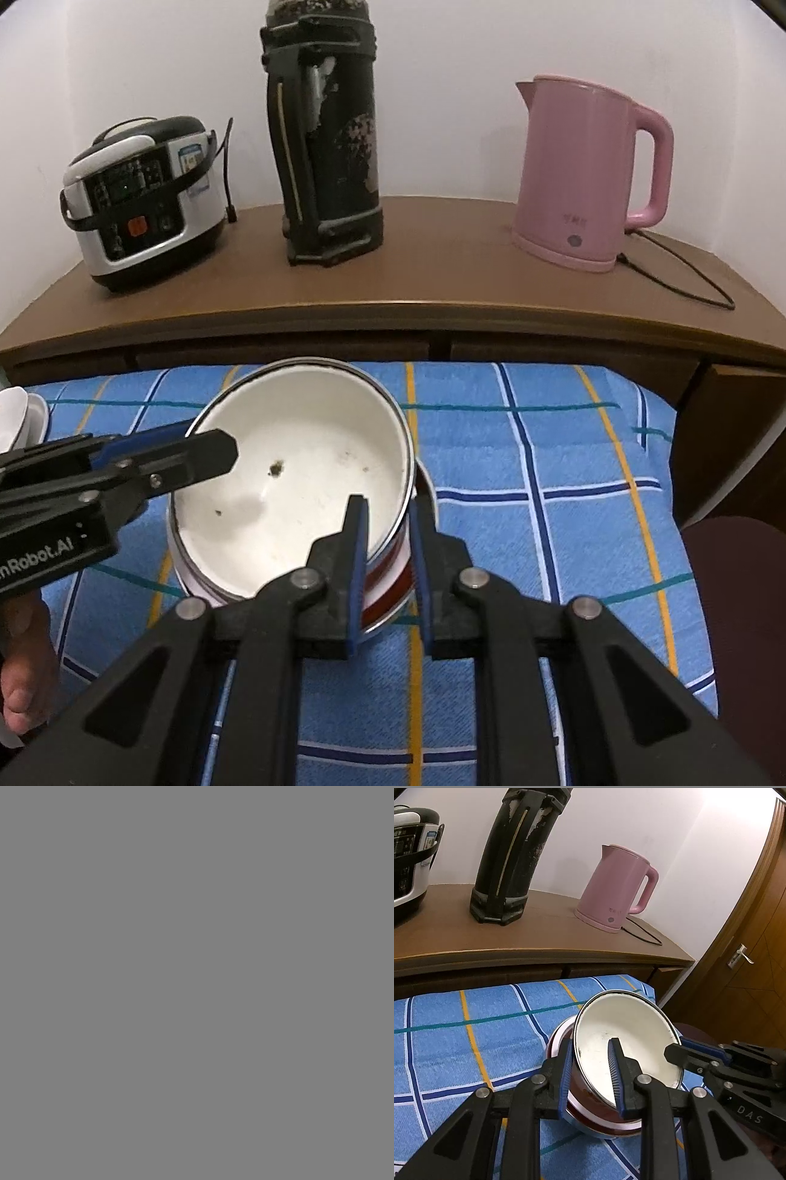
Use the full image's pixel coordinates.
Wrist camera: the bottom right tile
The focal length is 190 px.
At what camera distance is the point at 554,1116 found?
0.210ft

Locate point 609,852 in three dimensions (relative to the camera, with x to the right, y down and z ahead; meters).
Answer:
(0.048, -0.335, 0.383)

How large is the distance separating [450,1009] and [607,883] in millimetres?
434

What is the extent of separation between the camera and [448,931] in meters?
0.22

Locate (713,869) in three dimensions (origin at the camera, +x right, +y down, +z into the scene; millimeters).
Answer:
(606, -574, 630)

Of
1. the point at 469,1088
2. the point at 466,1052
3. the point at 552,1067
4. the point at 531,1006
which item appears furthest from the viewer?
the point at 531,1006

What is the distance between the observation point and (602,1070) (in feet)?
0.50

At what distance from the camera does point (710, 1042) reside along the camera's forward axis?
0.65m

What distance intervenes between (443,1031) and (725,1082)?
0.862 feet

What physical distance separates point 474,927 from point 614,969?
0.31 meters

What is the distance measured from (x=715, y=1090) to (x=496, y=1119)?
0.13 meters

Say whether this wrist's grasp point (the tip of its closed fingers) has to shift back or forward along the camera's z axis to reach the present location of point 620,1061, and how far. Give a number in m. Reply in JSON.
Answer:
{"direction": "back", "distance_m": 0.035}

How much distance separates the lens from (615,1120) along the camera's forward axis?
0.346 feet

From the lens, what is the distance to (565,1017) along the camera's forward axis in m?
0.25

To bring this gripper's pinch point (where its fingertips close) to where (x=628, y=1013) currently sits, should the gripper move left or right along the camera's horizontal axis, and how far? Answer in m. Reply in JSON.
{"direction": "right", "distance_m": 0.039}

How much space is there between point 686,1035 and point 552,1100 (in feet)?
2.23

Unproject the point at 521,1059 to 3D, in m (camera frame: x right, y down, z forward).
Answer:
(-0.074, 0.080, 0.177)

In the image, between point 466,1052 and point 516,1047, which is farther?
point 516,1047

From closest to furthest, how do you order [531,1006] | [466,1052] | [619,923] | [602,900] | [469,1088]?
[469,1088] < [466,1052] < [531,1006] < [602,900] < [619,923]

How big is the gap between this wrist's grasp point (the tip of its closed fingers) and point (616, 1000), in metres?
0.06

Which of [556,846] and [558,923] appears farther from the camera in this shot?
[556,846]

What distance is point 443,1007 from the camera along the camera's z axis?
173mm

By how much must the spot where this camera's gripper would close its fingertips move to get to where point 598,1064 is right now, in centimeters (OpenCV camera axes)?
(0.8, 3.0, 2.8)

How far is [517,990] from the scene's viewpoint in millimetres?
253

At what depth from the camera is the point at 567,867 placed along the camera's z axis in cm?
58.2

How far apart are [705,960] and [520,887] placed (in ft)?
2.67

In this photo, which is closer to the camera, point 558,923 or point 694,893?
point 558,923
